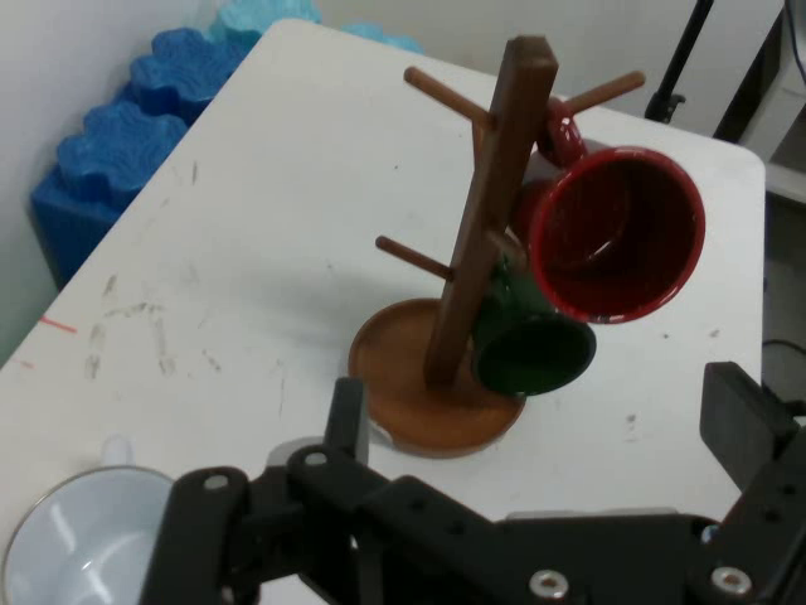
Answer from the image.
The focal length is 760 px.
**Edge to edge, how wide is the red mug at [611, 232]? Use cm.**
10.4 cm

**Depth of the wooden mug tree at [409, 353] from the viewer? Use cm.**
Maybe 62.5 cm.

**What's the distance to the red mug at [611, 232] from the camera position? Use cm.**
Roughly 50.5 cm.

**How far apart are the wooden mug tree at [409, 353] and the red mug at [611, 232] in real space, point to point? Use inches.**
Somewhere around 7.8 in.

